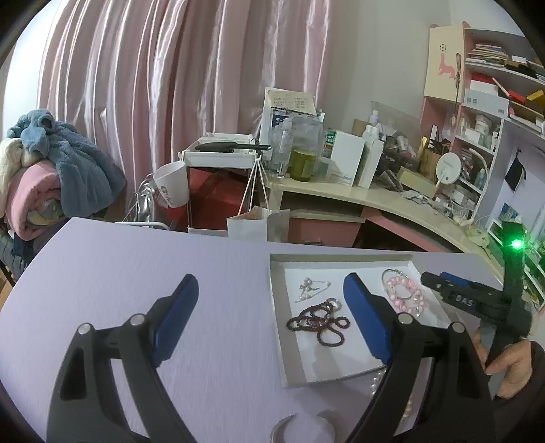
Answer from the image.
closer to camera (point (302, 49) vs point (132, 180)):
Point (302, 49)
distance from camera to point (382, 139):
84.1 cm
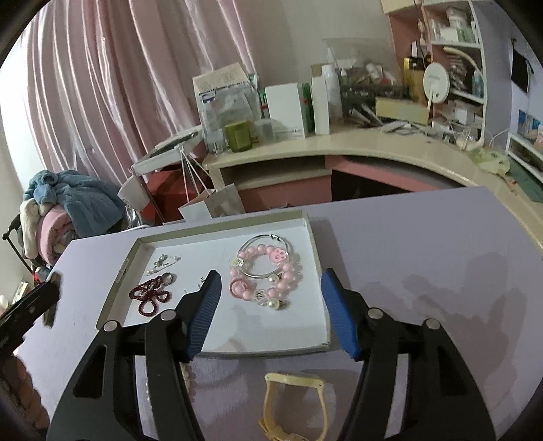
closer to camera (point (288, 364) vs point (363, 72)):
Point (288, 364)
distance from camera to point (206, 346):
18.6 cm
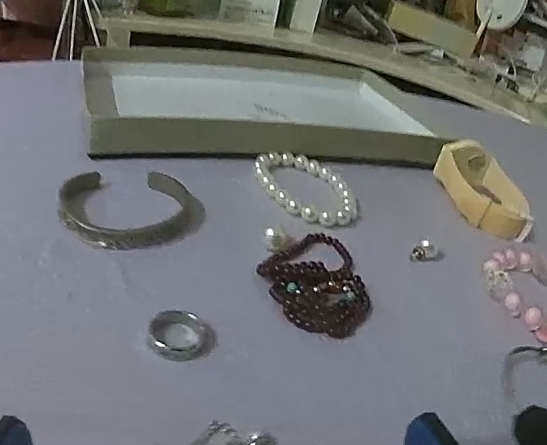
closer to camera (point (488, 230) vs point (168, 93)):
Point (488, 230)
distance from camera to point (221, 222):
25.5 cm
